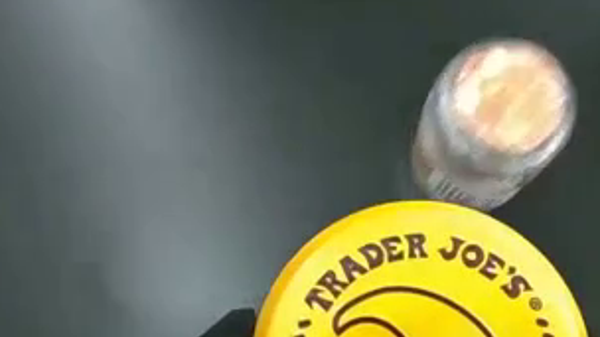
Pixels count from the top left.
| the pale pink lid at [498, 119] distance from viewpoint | 17 centimeters |
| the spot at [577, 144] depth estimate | 23 centimeters |
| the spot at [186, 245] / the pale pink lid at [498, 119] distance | 11 centimeters |
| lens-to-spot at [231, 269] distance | 22 centimeters |
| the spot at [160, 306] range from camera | 22 centimeters |
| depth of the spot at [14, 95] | 25 centimeters |
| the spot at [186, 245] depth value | 23 centimeters |
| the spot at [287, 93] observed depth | 24 centimeters |
